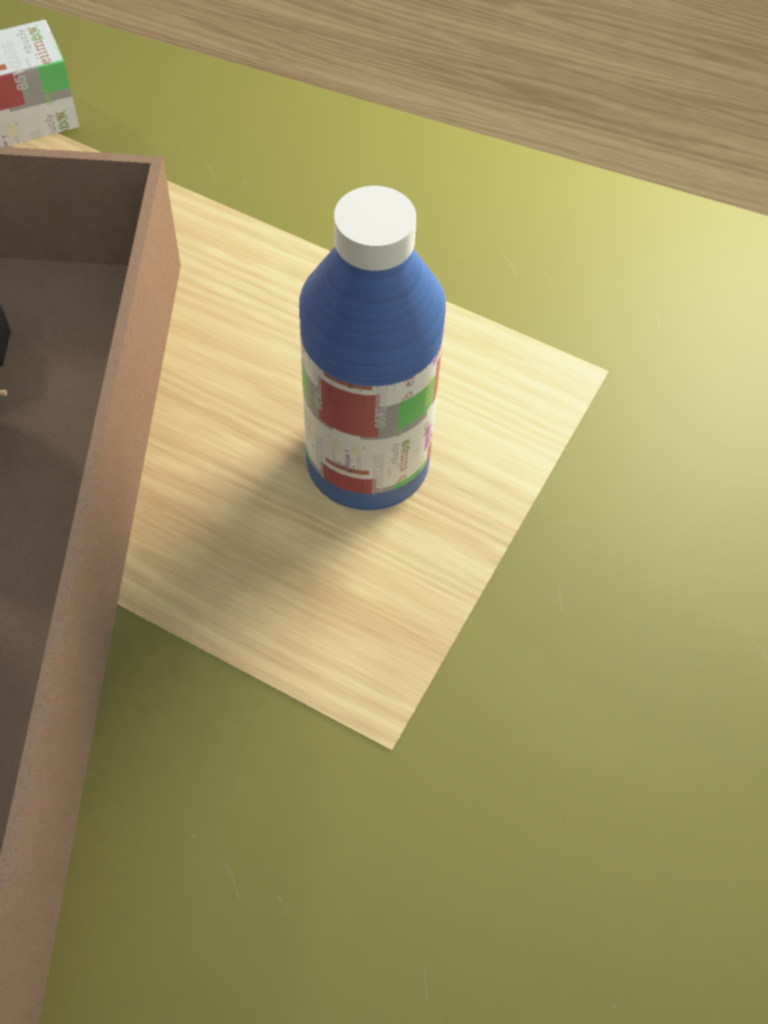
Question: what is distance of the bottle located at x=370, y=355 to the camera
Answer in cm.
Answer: It's 47.3 centimetres away.

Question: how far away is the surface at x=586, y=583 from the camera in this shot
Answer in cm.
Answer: Estimated at 55.3 centimetres.

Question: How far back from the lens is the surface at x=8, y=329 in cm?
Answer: Its depth is about 60.9 centimetres.

